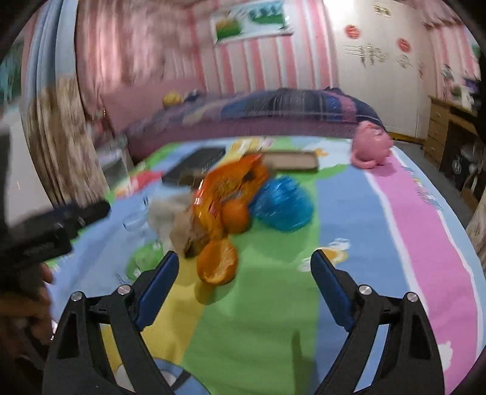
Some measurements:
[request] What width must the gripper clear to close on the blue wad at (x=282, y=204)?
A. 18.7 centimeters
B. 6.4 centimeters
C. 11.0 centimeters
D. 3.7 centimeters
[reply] B
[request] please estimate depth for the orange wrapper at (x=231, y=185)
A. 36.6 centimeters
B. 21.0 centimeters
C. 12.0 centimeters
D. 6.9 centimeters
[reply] B
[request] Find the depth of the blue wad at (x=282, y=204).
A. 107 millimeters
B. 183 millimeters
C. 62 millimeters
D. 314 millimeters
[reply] B
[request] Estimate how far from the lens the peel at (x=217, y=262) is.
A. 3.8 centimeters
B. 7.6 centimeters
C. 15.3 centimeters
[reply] C
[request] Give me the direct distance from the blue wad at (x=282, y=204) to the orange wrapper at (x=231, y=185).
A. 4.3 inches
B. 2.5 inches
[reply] B
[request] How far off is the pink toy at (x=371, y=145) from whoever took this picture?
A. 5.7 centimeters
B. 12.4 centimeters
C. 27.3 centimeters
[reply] C
